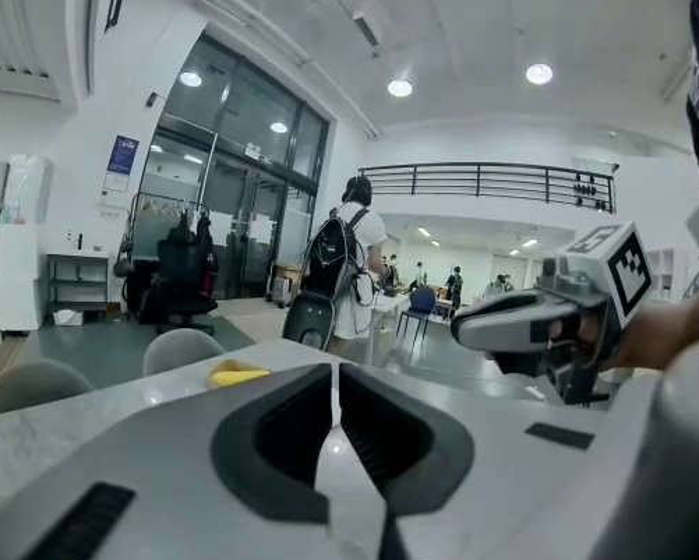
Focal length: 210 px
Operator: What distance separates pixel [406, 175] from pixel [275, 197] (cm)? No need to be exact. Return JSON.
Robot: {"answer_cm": 325}
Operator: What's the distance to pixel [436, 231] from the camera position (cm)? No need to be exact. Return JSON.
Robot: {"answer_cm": 522}
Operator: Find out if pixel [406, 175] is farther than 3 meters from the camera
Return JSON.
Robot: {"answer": true}
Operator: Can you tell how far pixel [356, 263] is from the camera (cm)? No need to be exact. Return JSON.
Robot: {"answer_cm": 128}
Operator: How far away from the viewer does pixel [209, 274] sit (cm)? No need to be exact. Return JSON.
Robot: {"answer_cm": 265}
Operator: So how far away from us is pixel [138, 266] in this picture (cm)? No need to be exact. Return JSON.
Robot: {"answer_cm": 209}
